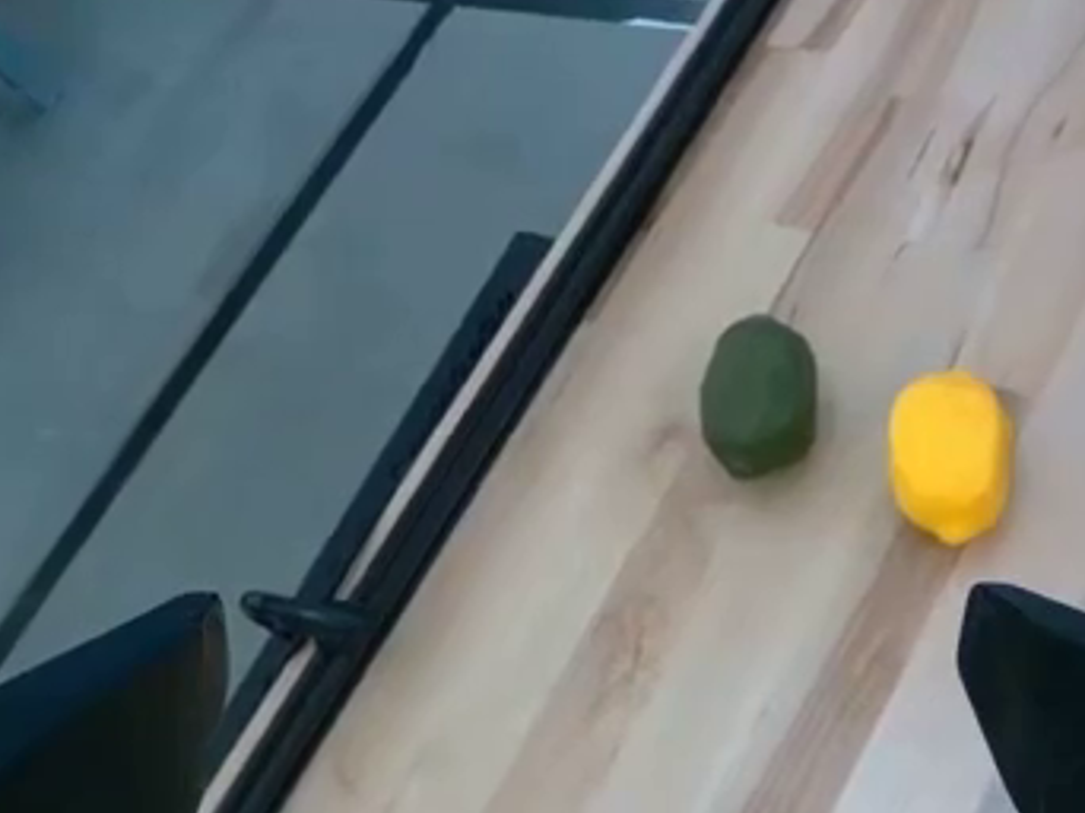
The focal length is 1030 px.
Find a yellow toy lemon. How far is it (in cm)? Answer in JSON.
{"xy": [950, 420], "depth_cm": 40.2}
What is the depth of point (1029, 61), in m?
0.513
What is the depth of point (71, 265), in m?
2.493
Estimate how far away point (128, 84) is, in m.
2.780
